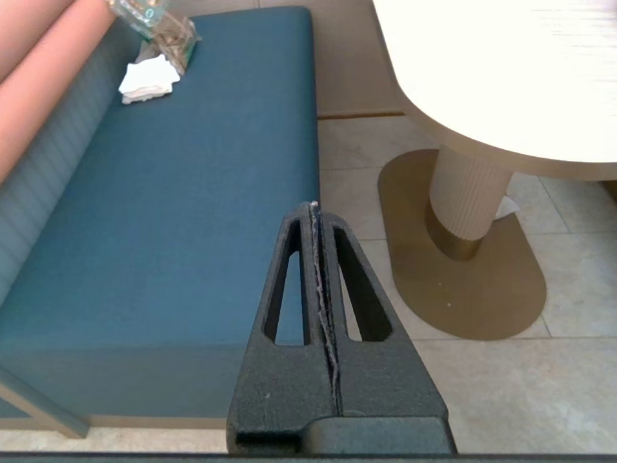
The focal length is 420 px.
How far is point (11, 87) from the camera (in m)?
0.670
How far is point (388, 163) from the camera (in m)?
1.514
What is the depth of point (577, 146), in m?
0.357
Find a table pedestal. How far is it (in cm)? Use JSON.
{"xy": [466, 198], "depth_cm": 106.0}
